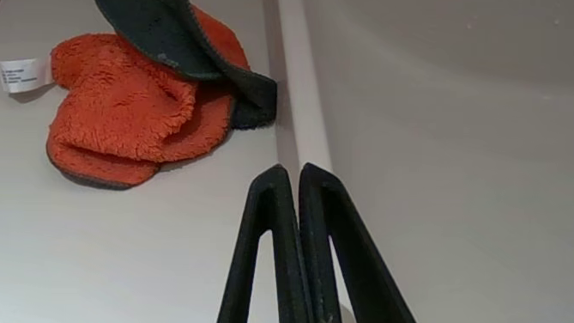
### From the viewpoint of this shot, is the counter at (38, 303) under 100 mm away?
nope

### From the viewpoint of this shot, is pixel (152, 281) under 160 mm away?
nope

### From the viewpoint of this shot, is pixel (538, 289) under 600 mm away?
yep

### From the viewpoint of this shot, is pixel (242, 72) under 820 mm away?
yep

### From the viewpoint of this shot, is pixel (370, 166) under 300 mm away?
nope

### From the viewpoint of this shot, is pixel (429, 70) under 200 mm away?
nope

